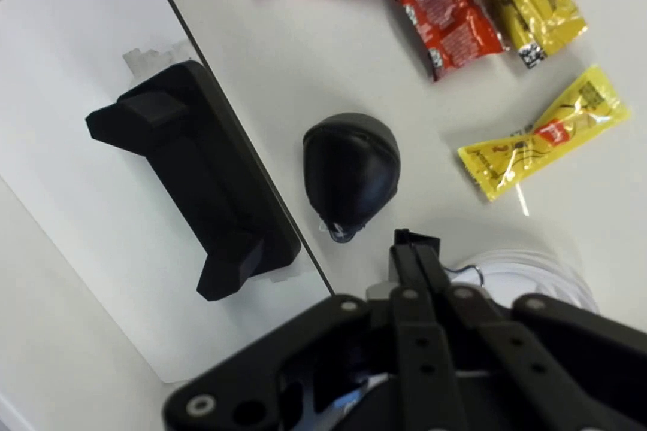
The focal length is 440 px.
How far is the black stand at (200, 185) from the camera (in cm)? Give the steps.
True size ≈ 12.9 cm
Edge pixels: (139, 84), (254, 275)
Size in pixels = √((254 − 139)² + (275 − 84)²) = 223 px
Distance = focal length × true size / size in pixels = 440 × 12.9 / 223 = 25.5 cm
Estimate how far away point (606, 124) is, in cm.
21.5
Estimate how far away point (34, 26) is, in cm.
26.5
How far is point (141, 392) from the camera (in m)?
0.374
